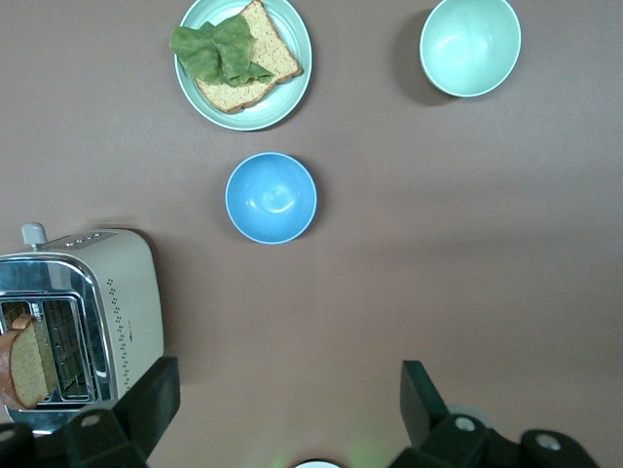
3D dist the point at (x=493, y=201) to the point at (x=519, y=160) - 7 cm
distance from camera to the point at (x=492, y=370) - 66 cm
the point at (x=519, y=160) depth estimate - 58 cm
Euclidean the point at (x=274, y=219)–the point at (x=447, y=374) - 41 cm
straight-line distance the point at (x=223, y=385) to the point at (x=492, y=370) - 48 cm
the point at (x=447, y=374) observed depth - 66 cm
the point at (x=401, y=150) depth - 59 cm
